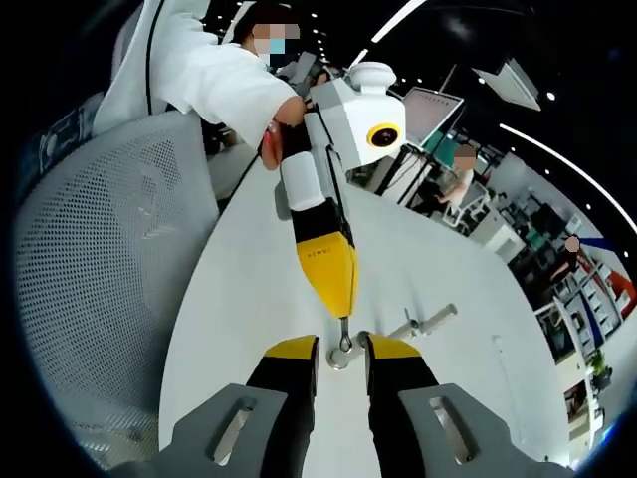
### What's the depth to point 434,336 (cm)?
29.0 centimeters

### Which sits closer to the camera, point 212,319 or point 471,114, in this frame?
point 212,319

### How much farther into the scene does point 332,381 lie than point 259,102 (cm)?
4.5 centimeters

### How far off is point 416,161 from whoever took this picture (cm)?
184.1 centimeters

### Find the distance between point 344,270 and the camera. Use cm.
10.9 centimeters

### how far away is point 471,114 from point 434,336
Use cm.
195.4 centimeters

